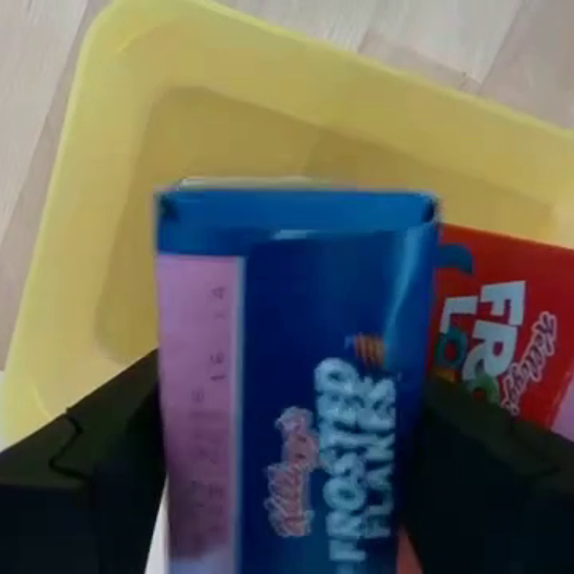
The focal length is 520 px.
fingertip closer (the yellow tray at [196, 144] or the blue carton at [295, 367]): The blue carton
